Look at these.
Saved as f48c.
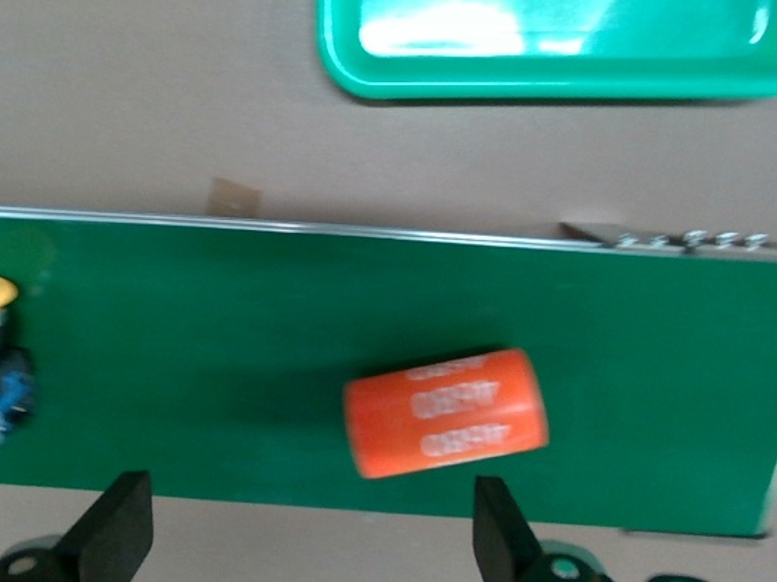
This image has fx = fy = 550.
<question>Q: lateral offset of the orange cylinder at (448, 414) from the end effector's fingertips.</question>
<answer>Right by 5.2 cm.</answer>
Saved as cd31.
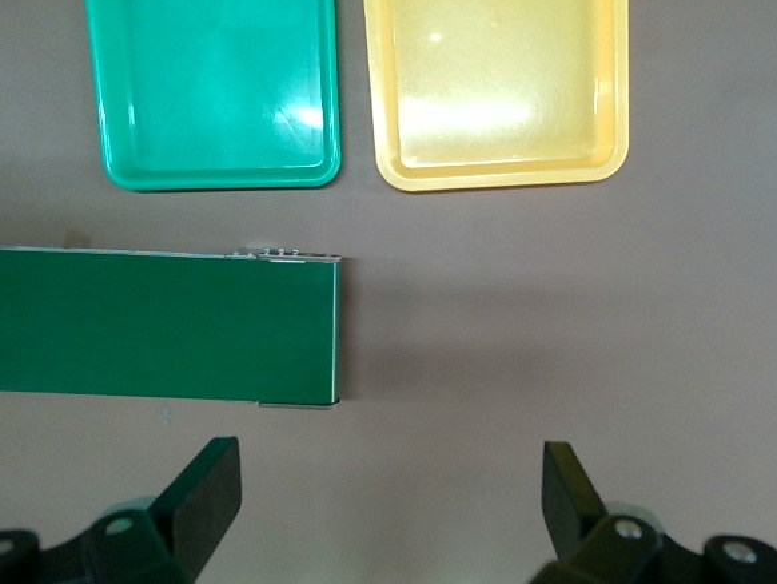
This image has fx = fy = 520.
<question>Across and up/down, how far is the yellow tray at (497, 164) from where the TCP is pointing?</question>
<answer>Right by 8.7 cm; up by 12.2 cm.</answer>
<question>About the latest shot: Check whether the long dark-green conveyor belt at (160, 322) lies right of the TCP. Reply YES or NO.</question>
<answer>NO.</answer>
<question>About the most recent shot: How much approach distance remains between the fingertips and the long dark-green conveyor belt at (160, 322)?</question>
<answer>35.8 cm.</answer>
